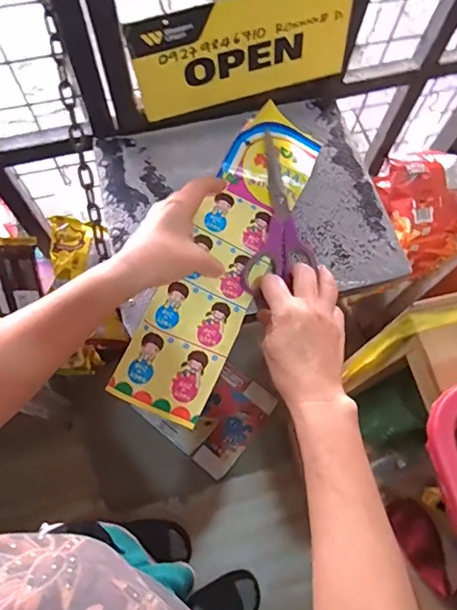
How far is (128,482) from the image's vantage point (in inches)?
50.08

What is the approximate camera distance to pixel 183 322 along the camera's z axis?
451 mm

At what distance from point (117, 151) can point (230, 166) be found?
13.5cm

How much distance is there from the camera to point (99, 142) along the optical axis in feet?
1.756

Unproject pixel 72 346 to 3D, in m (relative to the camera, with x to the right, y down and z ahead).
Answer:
(-0.128, 0.034, 0.388)

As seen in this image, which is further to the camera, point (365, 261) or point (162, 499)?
point (162, 499)

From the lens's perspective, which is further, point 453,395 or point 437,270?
point 437,270

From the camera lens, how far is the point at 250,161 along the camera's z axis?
506mm

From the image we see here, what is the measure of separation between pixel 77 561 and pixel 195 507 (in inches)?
41.07

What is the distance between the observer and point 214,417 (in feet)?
4.342

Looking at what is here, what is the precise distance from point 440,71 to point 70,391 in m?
1.118

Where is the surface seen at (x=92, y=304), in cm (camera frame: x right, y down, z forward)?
(-10.8, -0.1, 37.5)

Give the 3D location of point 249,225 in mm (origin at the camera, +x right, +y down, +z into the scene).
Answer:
(22, -85, 493)

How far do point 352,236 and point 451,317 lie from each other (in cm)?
13.3

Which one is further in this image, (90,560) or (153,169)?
(153,169)

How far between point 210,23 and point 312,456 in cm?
39.7

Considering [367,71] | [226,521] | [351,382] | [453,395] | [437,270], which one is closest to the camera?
[453,395]

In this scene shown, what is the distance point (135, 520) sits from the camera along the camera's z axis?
121.0cm

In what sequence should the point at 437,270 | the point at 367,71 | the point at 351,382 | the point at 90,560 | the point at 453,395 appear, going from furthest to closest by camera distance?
the point at 437,270 → the point at 351,382 → the point at 367,71 → the point at 453,395 → the point at 90,560

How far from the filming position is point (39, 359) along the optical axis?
372 mm

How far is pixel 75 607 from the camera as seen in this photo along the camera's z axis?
9.83 inches

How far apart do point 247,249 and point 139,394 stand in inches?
7.13

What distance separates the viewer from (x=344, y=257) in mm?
490
